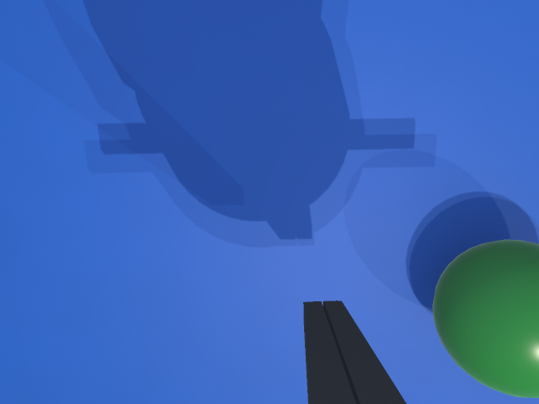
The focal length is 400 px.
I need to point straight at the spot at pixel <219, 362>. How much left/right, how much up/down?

Left: 4.1 cm, down: 5.0 cm

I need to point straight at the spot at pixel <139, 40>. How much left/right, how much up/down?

Left: 6.7 cm, up: 9.2 cm

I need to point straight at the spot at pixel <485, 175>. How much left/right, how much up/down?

Right: 7.3 cm, up: 3.9 cm

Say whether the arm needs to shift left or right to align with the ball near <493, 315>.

Right

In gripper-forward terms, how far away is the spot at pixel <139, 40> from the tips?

3.9 cm

